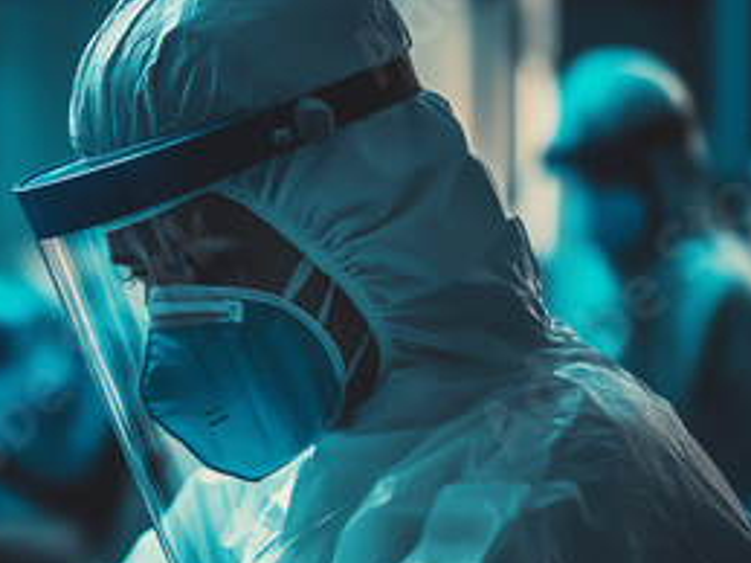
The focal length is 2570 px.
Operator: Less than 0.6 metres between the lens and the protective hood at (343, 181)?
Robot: no
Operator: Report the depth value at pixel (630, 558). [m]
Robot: approximately 1.22 metres
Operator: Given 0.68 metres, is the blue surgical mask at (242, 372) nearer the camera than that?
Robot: no
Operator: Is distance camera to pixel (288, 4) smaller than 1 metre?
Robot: no
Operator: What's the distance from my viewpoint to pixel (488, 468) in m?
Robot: approximately 1.25 metres
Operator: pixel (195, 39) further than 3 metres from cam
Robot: no
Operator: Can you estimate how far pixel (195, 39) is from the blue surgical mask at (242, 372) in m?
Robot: approximately 0.18 metres
